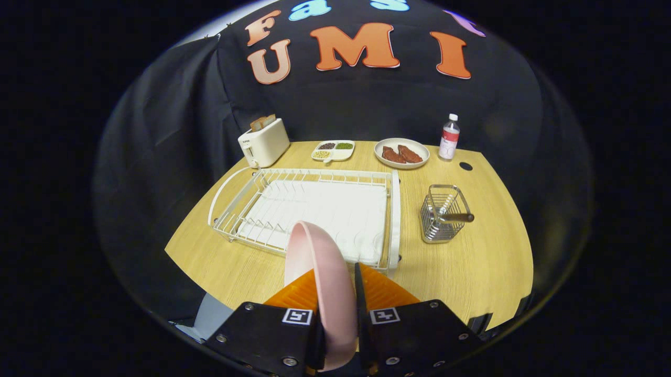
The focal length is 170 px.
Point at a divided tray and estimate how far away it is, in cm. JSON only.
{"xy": [333, 150], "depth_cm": 63.6}
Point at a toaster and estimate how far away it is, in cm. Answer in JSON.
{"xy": [263, 141], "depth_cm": 54.1}
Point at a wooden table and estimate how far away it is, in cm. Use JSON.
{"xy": [472, 262], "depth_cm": 24.8}
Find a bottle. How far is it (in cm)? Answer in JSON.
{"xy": [449, 137], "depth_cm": 45.2}
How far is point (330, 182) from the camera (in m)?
0.48
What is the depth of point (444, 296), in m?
0.21
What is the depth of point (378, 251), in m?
0.32
